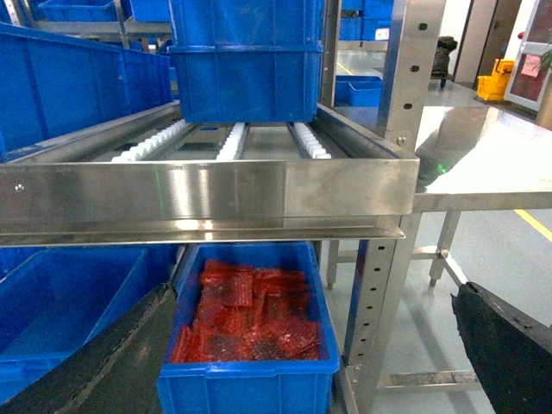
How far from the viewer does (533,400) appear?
7.4cm

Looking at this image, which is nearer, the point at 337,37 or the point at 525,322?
the point at 525,322

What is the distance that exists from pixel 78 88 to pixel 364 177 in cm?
54.7

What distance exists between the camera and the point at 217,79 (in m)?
0.80

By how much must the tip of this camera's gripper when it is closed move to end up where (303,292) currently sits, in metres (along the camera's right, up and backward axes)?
(0.051, -0.194, -0.856)

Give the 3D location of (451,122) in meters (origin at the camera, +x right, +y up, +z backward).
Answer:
(0.494, 0.266, -1.005)

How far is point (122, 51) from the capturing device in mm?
782

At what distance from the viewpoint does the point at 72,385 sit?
63 mm

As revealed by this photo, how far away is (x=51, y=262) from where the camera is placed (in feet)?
3.34

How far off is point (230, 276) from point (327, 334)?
381 mm

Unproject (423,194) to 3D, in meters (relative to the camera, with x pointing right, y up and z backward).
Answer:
(0.248, 0.035, -0.607)

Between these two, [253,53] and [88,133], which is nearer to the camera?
[88,133]

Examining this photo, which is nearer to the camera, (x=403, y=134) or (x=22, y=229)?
(x=22, y=229)

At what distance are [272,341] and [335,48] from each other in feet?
2.70

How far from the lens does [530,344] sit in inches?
2.95

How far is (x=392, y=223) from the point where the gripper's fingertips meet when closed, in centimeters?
35.3

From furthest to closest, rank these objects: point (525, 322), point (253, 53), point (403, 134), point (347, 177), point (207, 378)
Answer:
point (253, 53), point (207, 378), point (403, 134), point (347, 177), point (525, 322)

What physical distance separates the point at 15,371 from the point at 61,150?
0.44 metres

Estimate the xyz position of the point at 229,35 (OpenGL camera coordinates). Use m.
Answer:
(-0.114, 0.397, -0.769)

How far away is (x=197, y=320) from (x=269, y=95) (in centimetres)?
57.9

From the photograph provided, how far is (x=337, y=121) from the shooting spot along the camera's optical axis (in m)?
0.70

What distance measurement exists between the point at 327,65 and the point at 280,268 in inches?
24.91

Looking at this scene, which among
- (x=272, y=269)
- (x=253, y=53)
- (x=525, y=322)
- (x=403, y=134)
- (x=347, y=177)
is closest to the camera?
(x=525, y=322)

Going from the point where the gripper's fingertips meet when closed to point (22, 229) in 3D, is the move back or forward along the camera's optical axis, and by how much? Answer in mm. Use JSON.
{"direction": "forward", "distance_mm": 297}

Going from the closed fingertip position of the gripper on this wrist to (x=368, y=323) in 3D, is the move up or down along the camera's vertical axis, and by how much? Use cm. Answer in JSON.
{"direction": "down", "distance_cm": 20.5}

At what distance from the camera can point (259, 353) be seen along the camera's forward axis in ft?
2.41

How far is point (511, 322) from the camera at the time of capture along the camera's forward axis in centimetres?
7.8
